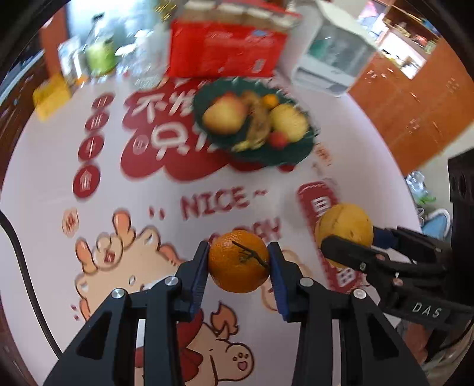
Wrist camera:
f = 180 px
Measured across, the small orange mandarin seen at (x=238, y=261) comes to 3 centimeters.
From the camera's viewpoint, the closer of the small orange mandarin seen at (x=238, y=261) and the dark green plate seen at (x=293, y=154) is the small orange mandarin.
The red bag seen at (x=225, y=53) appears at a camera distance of 30 centimeters.
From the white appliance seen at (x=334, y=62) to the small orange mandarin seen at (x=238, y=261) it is 57 centimeters.
